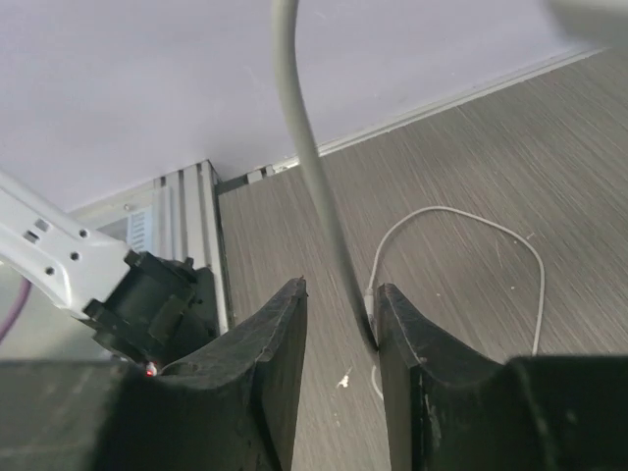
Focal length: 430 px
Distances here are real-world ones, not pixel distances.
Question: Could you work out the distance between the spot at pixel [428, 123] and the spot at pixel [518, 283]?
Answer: 10.9 in

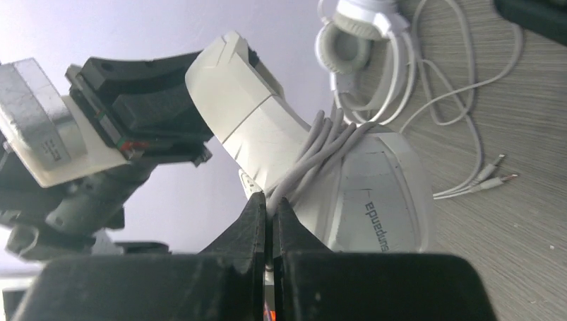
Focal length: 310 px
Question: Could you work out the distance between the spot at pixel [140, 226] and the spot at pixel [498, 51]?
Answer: 31.7 in

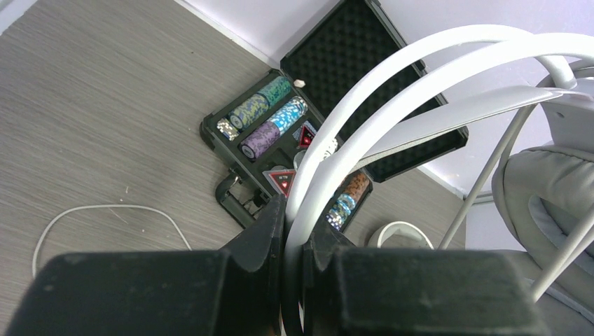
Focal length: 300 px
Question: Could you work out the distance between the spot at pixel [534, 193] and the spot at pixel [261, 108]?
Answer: 17.8 in

